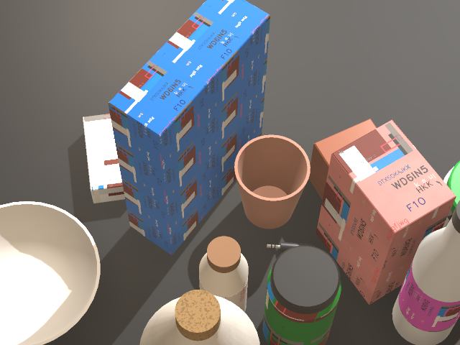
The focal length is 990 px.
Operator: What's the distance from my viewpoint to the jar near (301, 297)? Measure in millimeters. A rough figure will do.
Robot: 847
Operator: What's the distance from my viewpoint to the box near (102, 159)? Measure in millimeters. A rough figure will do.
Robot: 1027
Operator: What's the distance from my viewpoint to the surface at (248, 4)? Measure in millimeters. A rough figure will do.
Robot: 869
